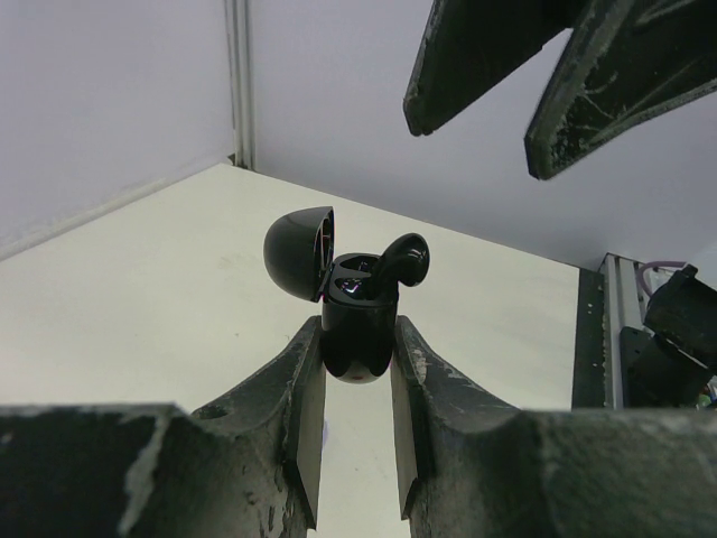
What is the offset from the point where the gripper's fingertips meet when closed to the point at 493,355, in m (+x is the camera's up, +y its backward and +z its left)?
(-0.083, -0.359, -0.151)

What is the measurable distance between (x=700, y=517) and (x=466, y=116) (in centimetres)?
75.6

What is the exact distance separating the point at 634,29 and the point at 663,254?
742mm

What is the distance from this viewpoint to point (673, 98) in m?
0.11

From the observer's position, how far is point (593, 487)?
0.03m

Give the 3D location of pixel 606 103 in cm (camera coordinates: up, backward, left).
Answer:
(3.9, -10.2, -5.7)

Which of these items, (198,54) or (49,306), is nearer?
(49,306)

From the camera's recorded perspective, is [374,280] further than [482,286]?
No

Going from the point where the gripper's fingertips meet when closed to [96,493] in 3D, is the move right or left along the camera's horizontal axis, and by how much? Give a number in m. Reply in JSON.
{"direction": "left", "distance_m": 0.016}

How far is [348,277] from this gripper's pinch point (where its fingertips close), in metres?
0.03

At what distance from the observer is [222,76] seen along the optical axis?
823 millimetres

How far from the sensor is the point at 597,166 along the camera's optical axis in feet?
2.23

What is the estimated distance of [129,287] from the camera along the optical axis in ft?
1.77

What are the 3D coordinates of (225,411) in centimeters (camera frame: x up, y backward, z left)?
(-2.4, -7.4, 2.4)

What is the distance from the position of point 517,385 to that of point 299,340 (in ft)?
1.36

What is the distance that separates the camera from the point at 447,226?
832 millimetres

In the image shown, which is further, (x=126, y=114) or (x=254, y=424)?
(x=126, y=114)

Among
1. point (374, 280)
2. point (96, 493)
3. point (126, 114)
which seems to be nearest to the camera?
point (96, 493)

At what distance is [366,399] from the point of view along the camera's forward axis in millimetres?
437

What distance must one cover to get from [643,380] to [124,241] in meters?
0.68

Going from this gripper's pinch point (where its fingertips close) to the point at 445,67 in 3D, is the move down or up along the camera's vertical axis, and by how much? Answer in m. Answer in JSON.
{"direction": "up", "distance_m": 0.081}

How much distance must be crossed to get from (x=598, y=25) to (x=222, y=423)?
0.347ft

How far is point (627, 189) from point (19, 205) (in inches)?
34.28

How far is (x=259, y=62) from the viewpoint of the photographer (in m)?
0.82

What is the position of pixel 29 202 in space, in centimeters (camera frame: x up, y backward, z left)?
(8.7, -57.3, 44.5)

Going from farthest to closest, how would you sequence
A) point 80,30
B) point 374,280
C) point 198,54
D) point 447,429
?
point 198,54 > point 80,30 > point 374,280 > point 447,429

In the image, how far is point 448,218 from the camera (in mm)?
823
